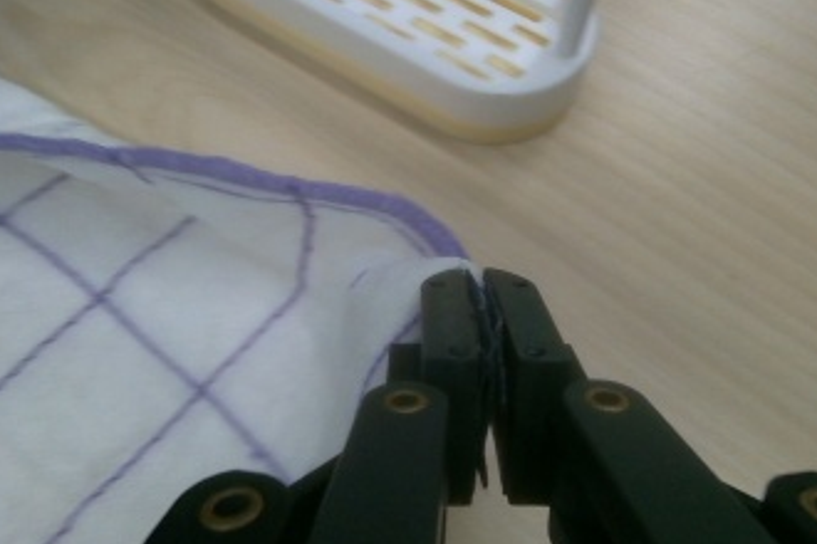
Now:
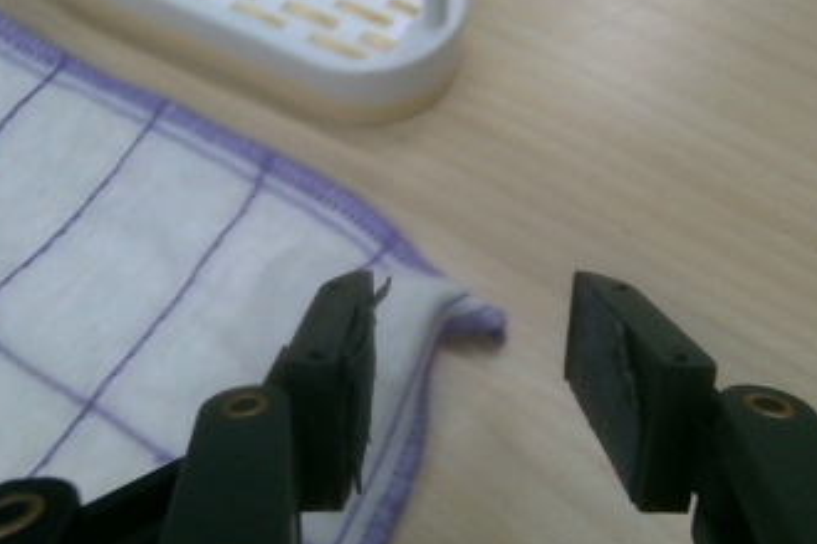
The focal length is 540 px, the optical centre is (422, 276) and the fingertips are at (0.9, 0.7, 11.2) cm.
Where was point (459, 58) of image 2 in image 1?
[577, 89]
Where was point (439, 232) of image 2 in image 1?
[548, 258]
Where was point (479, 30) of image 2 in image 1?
[594, 63]
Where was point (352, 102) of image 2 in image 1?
[472, 121]
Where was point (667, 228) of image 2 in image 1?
[774, 277]
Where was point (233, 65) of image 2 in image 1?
[359, 73]
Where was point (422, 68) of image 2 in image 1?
[545, 97]
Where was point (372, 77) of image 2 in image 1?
[496, 100]
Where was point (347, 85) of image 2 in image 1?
[470, 104]
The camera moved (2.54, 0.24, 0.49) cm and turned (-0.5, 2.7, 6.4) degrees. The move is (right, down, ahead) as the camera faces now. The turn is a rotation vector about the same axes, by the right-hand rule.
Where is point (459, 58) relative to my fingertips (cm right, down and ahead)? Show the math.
Match in image 1: (577, 89)
Lens distortion: small
Corrected for the turn = (577, 89) rotated by (0.5, -2.7, -6.4) degrees = (529, 71)
Shift in x = 529 - 459 = 70 px
Pixels from centre = 529 - 422 = 107 px
Depth = (focal length × move right - pixels from centre × move ahead) / shift = (540 × 2.54 - 107 × 0.49) / 70 = (1371.6 - 52.43) / 70 = 1319.17 / 70 = 18.8 cm
Right of the camera = (x - centre x) × depth / focal length = (459 - 422) × 18.8 / 540 = 1.3 cm
Down from the camera = (y - centre y) × depth / focal length = (58 - 276) × 18.8 / 540 = -7.6 cm
From the fingertips = (right, down, depth) - fingertips = (1.3, -7.6, 18.8) - (0.9, 0.7, 11.2) = (0.4, -8.3, 7.6) cm
If I closed now, would that point be between the fingertips? no
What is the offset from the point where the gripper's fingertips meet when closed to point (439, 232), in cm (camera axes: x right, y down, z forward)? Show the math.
Match in image 1: (548, 258)
Lens distortion: small
Corrected for the turn = (548, 258) rotated by (0.5, -2.7, -6.4) degrees = (519, 241)
Shift in x = 519 - 439 = 80 px
Pixels from centre = 519 - 422 = 97 px
Depth = (focal length × move right - pixels from centre × move ahead) / shift = (540 × 2.54 - 97 × 0.49) / 80 = (1371.6 - 47.53) / 80 = 1324.07 / 80 = 16.6 cm
Right of the camera = (x - centre x) × depth / focal length = (439 - 422) × 16.6 / 540 = 0.5 cm
Down from the camera = (y - centre y) × depth / focal length = (232 - 276) × 16.6 / 540 = -1.4 cm
From the fingertips = (right, down, depth) - fingertips = (0.5, -1.4, 16.6) - (0.9, 0.7, 11.2) = (-0.4, -2.1, 5.4) cm
If I closed now, would that point be between the fingertips? no
